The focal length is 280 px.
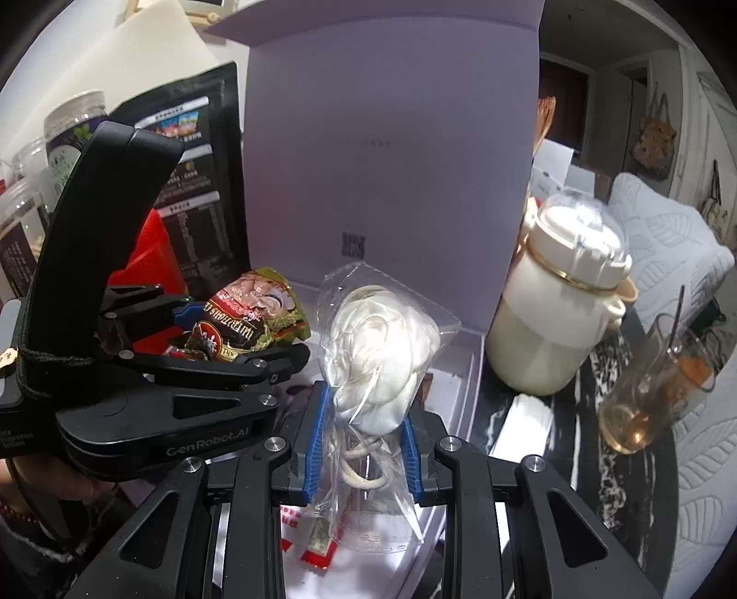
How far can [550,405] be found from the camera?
0.209 metres

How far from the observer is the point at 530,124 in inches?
4.58

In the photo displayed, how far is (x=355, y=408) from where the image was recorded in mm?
104

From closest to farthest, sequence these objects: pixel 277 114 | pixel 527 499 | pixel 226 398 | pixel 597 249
1. pixel 527 499
2. pixel 226 398
3. pixel 597 249
4. pixel 277 114

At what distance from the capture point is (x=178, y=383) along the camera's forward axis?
0.099 m

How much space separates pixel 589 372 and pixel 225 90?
1.542ft

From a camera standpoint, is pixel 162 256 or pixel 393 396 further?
pixel 162 256

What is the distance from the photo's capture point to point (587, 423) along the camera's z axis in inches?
7.40

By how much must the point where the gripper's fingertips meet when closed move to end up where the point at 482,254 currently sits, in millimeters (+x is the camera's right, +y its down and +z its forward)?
(77, -76, 42)

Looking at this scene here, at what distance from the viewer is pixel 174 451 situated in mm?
77

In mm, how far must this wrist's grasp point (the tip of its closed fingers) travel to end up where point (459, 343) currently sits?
114

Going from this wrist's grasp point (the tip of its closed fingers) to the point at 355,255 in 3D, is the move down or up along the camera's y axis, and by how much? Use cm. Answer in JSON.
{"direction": "up", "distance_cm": 8.1}

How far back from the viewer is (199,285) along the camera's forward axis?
275 millimetres

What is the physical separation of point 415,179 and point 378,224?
4.2cm

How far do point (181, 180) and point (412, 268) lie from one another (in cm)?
23.1

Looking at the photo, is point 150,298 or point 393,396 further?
point 150,298

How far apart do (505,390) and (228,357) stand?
22.0 cm

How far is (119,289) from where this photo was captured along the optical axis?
0.126m

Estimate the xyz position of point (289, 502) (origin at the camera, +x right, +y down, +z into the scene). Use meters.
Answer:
(-0.021, 0.053, 0.065)

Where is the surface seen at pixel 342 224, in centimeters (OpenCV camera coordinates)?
(-1.5, -6.6, 20.2)

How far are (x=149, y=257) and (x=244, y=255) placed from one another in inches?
4.94

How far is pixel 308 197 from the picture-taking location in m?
0.202

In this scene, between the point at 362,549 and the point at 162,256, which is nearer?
the point at 362,549

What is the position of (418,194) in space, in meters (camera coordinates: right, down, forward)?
(0.036, -0.077, 0.169)

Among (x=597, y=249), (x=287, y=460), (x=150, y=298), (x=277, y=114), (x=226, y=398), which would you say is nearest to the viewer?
(x=287, y=460)

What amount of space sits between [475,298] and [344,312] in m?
0.106

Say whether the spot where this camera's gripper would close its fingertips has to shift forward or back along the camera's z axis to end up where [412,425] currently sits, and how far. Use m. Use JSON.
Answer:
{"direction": "back", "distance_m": 0.035}
